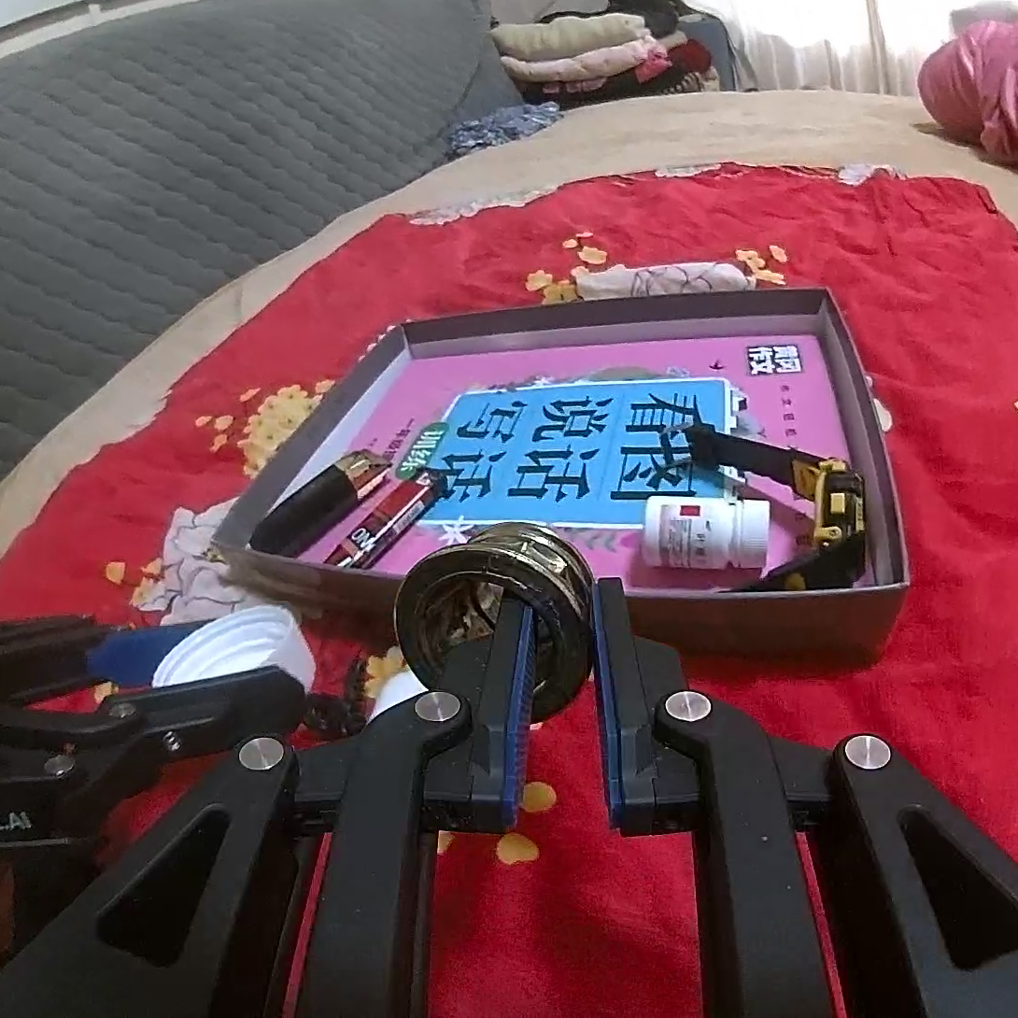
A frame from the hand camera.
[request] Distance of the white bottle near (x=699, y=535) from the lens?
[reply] Somewhere near 200 millimetres.
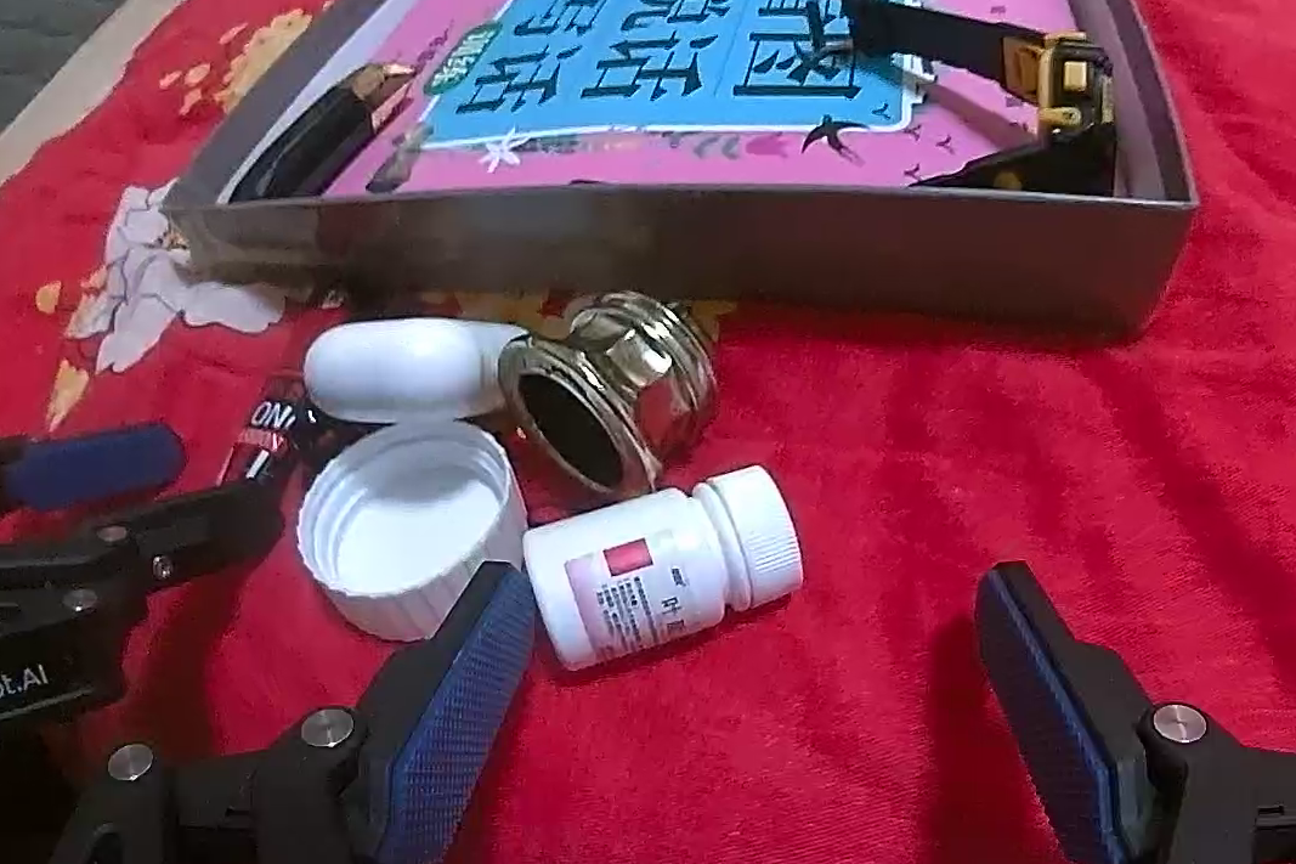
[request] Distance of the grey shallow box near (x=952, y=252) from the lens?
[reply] Somewhere near 152 millimetres.
